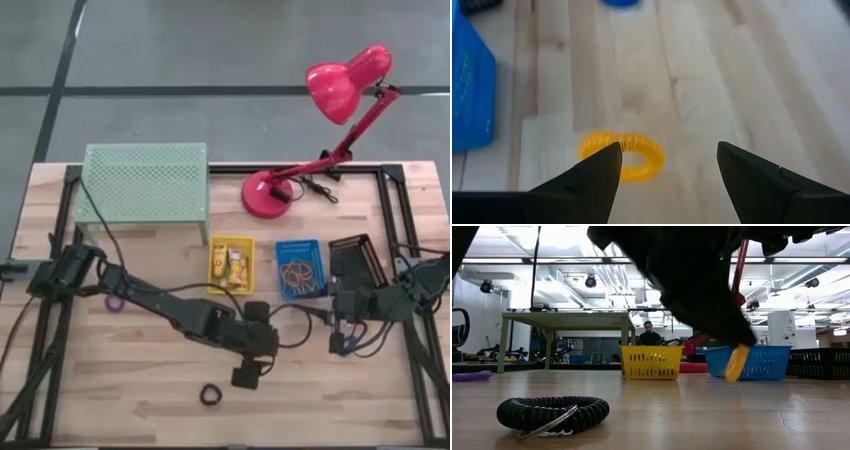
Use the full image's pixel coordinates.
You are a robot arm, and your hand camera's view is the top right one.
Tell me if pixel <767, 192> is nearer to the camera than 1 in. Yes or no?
no
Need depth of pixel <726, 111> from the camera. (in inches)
6.6 in
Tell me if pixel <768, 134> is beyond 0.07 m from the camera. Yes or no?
yes
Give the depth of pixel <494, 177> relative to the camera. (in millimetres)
156 mm
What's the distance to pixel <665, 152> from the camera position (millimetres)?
157 mm
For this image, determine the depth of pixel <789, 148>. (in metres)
0.154 m
